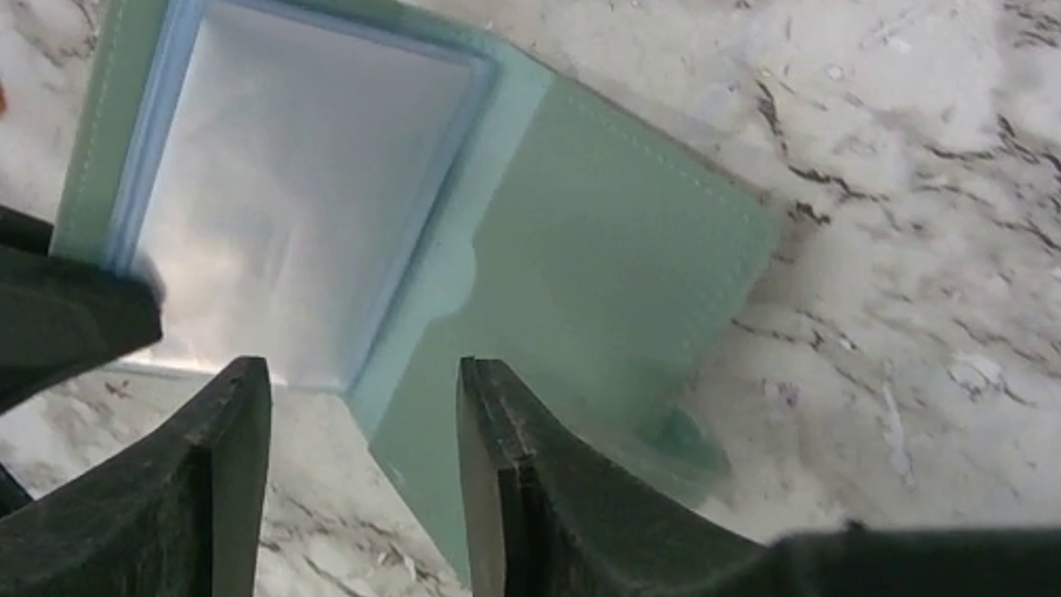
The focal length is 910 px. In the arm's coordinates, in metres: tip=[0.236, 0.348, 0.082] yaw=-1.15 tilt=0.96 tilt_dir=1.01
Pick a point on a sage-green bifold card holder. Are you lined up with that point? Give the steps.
Sage-green bifold card holder: at (391, 209)
Spot straight below the gripper: (538, 322)
Offset right in the image ~ -0.036 m
Offset up in the image ~ 0.023 m
Image right, in the arm's axes = (cos(yaw), sin(yaw)) = (cos(-1.15), sin(-1.15)) = (0.408, -0.913)
Image up, in the arm's axes = (-sin(yaw), cos(yaw)) = (0.913, 0.408)
Move = offset right * image right + offset up * image up = -0.036 * (0.408, -0.913) + 0.023 * (0.913, 0.408) = (0.006, 0.042) m
Target = tip + move = (0.236, 0.348) + (0.006, 0.042) = (0.242, 0.390) m
Length of the move = sqrt(0.006**2 + 0.042**2) = 0.042 m
Lined up (within 0.02 m)? 0.042 >= 0.02, so no
